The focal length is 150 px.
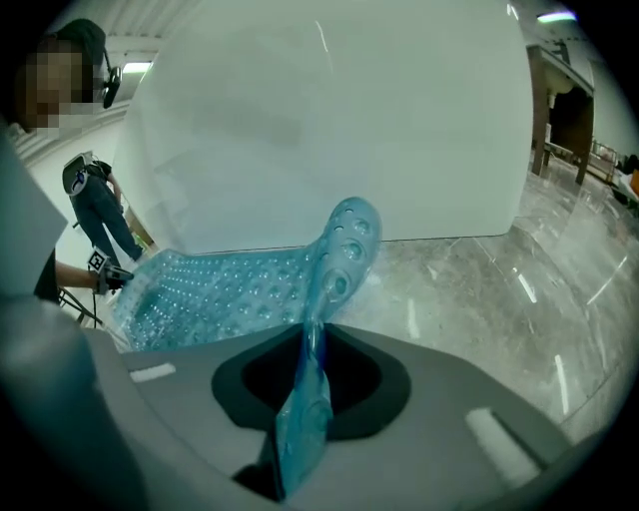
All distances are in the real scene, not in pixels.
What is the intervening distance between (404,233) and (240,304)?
30.8cm

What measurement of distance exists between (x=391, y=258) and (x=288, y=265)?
181 mm

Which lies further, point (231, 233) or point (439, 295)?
point (231, 233)

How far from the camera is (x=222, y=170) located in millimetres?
239

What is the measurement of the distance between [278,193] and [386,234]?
200 millimetres

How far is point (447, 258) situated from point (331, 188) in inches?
8.34

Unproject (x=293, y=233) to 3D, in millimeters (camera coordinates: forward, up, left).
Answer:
(294, 32, 45)

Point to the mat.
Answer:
(345, 249)

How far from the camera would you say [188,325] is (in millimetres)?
223

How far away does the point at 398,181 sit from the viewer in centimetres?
18.9

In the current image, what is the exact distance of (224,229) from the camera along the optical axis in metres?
0.341

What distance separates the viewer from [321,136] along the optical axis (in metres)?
0.176

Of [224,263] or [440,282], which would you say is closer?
[440,282]

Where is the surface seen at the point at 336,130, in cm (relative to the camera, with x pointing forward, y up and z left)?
(16.7, 15.7, -2.8)

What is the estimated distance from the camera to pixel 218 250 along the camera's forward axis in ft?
1.337

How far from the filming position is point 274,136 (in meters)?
0.187

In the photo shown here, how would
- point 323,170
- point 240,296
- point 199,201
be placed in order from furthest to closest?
point 199,201, point 240,296, point 323,170

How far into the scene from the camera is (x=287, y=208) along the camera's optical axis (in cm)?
26.2
